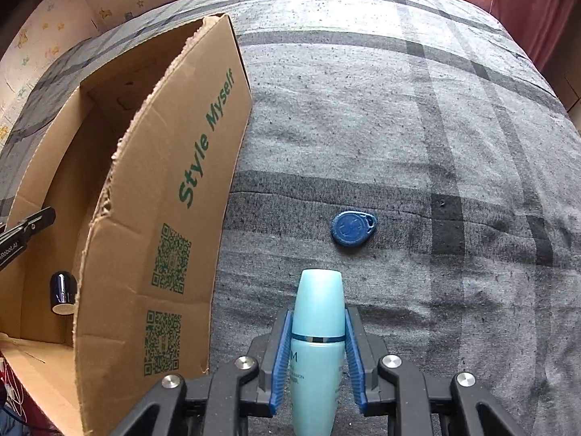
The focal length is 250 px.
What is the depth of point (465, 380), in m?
0.063
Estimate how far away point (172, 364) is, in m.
0.109
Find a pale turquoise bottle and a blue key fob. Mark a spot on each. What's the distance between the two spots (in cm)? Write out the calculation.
Pale turquoise bottle: at (318, 351), depth ≈ 9.7 cm
Blue key fob: at (353, 228), depth ≈ 17.7 cm
Gap in the image plane ≈ 6.3 cm
Depth gap = 17.7 - 9.7 = 8.0 cm
Straight-line distance = sqrt(gap in the image plane^2 + depth gap^2) = sqrt(6.3^2 + 8.0^2) = 10.2 cm
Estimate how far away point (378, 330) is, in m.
0.162
